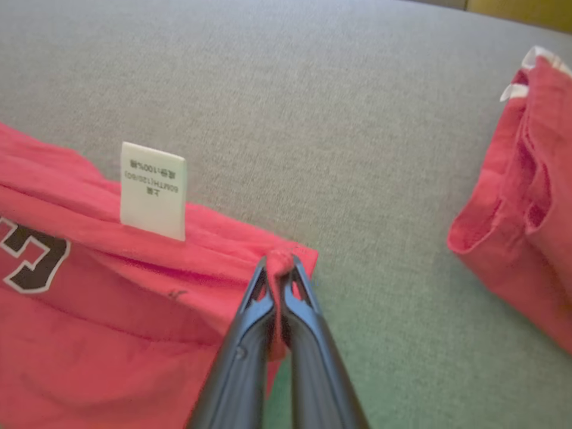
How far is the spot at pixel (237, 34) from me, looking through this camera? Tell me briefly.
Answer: Around 27.7 centimetres.
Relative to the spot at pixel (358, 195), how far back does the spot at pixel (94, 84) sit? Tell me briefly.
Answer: Roughly 7.3 centimetres farther from the camera.
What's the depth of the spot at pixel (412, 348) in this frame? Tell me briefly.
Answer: It's about 16.0 centimetres away.
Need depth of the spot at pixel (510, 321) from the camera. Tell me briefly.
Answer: That's 16.6 centimetres.
